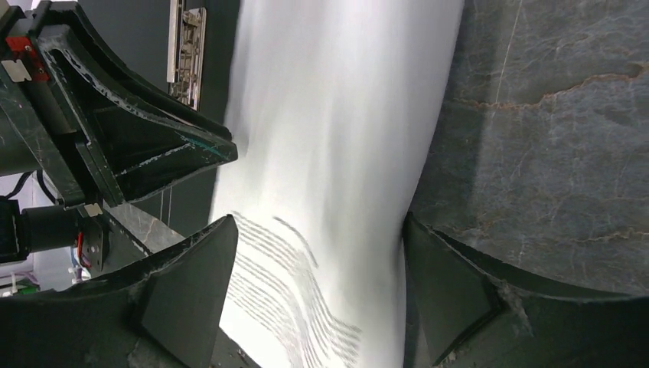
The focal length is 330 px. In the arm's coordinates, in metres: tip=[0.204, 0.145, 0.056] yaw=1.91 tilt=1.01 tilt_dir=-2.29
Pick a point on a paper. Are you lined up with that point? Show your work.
Paper: pixel (341, 64)
Going straight down, the gripper lands at: (361, 213)
Error right in the image ≈ -0.016 m
Error up in the image ≈ 0.082 m
Image right, in the arm's axes = (cos(yaw), sin(yaw)) = (cos(1.91), sin(1.91)) = (-0.333, 0.943)
Image up, in the arm's axes = (-sin(yaw), cos(yaw)) = (-0.943, -0.333)
Move = error right × image right + error up × image up = -0.016 × (-0.333, 0.943) + 0.082 × (-0.943, -0.333) = (-0.072, -0.042) m
Target = tip + move = (0.204, 0.145) + (-0.072, -0.042) = (0.132, 0.103) m
Length of the move = √((-0.072)² + (-0.042)²) = 0.083 m
Lined up (within 0.02 m)? 0.083 ≥ 0.02, so no
